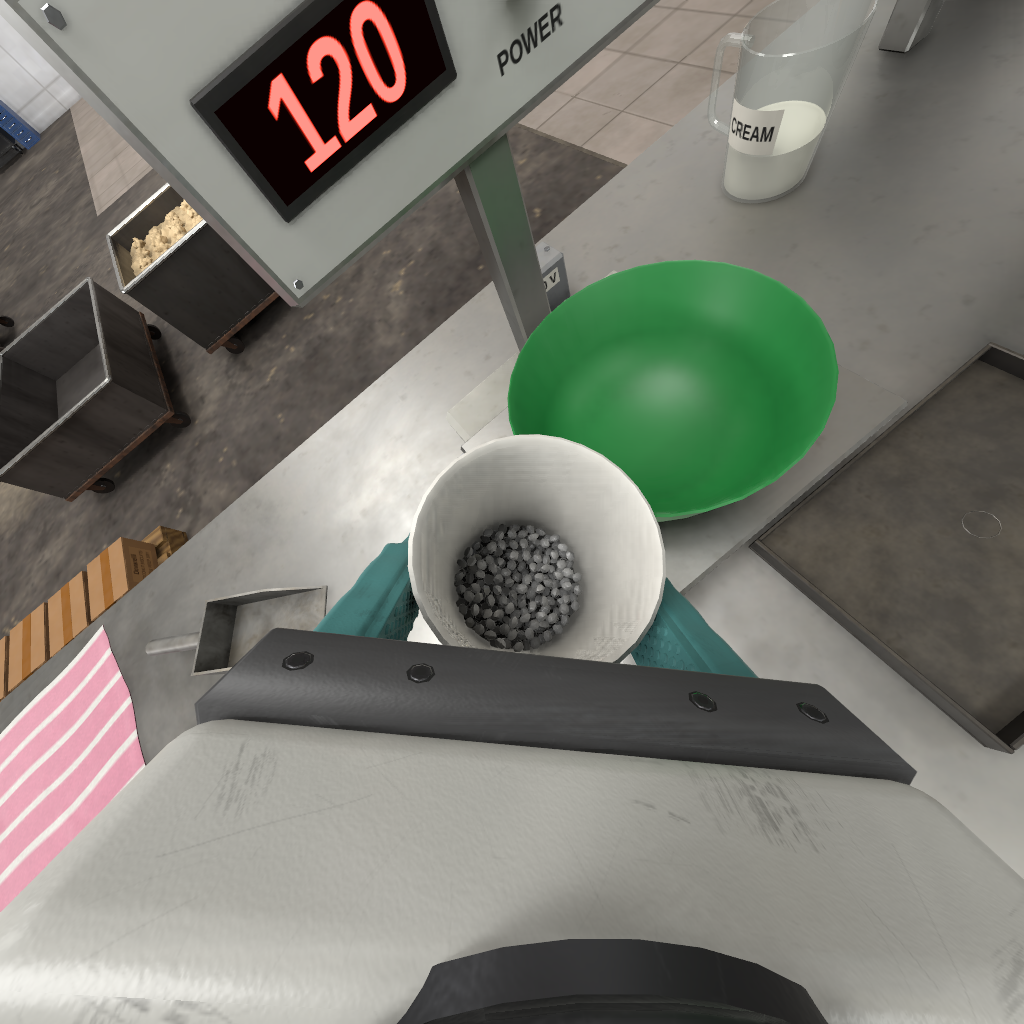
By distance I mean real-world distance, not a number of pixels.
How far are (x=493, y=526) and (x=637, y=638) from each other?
0.103 metres

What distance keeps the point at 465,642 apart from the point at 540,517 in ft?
0.271

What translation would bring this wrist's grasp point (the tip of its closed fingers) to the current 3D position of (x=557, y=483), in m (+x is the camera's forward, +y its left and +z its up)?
(-0.027, -0.015, 0.032)

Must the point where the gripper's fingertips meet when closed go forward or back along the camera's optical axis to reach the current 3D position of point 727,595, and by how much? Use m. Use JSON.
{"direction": "forward", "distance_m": 0.165}

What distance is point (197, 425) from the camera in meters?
2.197

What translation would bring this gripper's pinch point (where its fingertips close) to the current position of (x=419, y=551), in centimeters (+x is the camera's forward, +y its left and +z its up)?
(-6.6, 3.4, 0.7)

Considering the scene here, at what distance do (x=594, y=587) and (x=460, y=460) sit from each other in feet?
0.291

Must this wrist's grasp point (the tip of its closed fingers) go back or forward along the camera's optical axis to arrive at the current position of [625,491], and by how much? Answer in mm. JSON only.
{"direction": "back", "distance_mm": 51}

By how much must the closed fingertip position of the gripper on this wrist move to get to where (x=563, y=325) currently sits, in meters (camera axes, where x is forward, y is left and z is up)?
(0.144, -0.041, 0.184)

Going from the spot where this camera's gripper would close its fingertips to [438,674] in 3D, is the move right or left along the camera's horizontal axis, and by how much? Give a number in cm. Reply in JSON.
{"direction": "left", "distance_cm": 1.7}

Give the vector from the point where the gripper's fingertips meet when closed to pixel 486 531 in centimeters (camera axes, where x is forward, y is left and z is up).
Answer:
(0.9, 1.8, 1.0)

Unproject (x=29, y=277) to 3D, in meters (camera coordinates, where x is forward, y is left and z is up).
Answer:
(4.078, 5.291, 2.572)

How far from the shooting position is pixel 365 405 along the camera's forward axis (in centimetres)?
58.0

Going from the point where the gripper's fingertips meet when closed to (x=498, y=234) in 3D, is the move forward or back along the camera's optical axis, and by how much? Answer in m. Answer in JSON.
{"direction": "forward", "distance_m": 0.120}

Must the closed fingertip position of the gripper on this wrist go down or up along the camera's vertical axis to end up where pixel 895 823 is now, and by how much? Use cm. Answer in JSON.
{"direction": "down", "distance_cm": 2.1}

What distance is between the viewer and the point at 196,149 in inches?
6.93

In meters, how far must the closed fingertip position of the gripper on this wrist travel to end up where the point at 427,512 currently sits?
0.072

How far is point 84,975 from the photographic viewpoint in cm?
2.9

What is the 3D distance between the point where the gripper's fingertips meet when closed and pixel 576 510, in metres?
0.036

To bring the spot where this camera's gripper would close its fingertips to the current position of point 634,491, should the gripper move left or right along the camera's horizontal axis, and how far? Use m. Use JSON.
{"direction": "right", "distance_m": 0.038}
